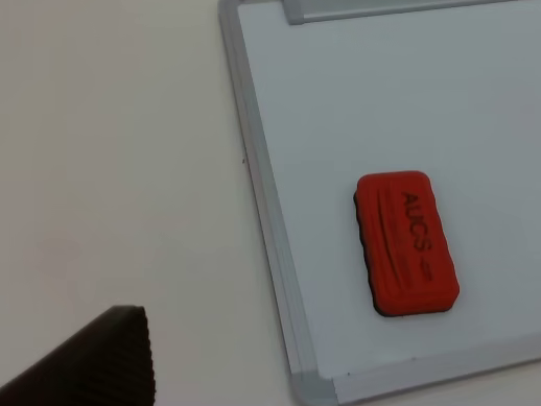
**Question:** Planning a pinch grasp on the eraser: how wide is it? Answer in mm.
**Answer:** 57mm.

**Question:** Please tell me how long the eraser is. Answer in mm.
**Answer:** 108mm.

